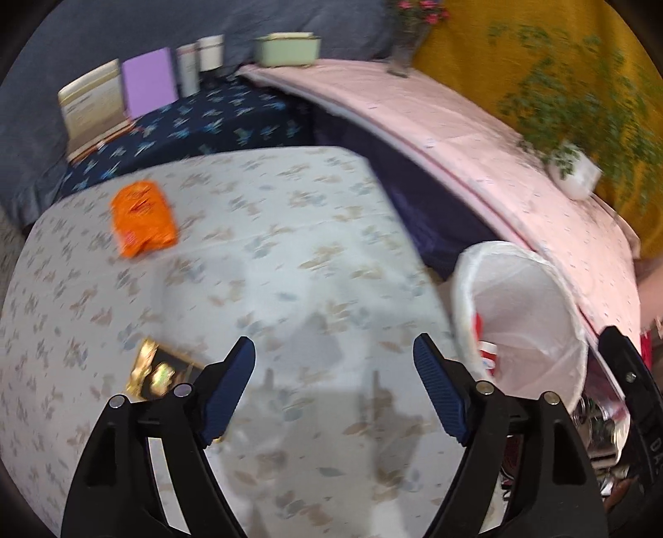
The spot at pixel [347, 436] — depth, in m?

0.165 m

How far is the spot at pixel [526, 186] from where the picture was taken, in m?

0.394 m

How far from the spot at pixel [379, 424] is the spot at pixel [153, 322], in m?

0.219 m

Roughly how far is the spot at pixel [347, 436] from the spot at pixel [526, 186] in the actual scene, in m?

0.543 m

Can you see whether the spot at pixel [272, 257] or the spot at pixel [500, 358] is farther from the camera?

The spot at pixel [500, 358]

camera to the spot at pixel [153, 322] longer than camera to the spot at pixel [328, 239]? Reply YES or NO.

NO

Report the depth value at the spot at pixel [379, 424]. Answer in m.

0.172 m

